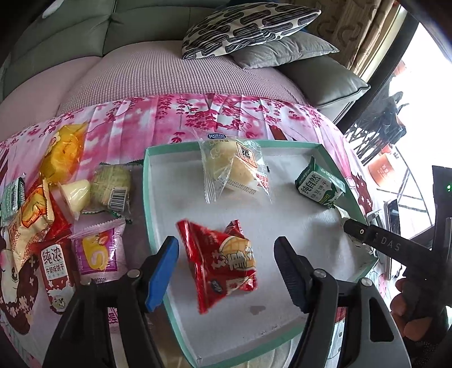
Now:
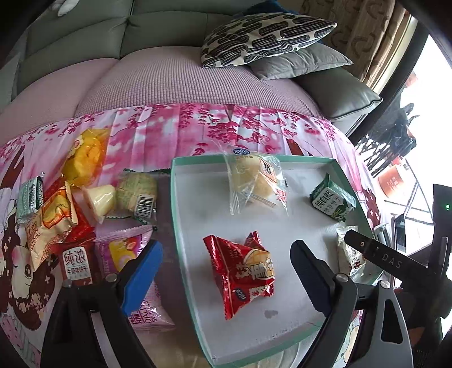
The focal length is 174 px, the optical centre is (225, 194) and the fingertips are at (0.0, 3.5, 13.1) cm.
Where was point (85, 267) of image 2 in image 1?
[62, 265]
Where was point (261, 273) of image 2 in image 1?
[240, 263]
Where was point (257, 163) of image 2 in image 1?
[233, 147]
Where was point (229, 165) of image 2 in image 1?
[203, 151]
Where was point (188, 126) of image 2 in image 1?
[165, 117]
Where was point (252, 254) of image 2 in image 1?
[229, 241]
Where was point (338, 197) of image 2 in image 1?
[325, 182]
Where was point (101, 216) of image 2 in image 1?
[76, 211]
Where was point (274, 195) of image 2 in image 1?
[254, 181]
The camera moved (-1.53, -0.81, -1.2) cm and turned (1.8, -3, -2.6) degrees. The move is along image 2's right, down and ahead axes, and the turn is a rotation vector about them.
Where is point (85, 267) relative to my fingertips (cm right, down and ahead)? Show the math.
Same point in image 1: (62, 265)
Lens distortion: too large to triangulate
Depth ≈ 11.3 cm
Right of the camera ≈ -13.2 cm
Down from the camera ≈ 6.8 cm
Offset = (right, down, depth) - fingertips = (-13.2, 6.8, 11.3) - (0.0, 3.5, 13.1) = (-13.2, 3.3, -1.8) cm
Between the fingers? no
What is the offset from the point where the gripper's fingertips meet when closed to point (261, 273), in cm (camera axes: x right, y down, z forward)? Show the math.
Same point in image 1: (240, 263)
Lens distortion: too large to triangulate
Depth ≈ 12.5 cm
Right of the camera ≈ 2.9 cm
Down from the camera ≈ 6.2 cm
Offset = (right, down, depth) - fingertips = (2.9, 6.2, 12.5) - (0.0, 3.5, 13.1) = (2.9, 2.7, -0.6) cm
Between the fingers? no
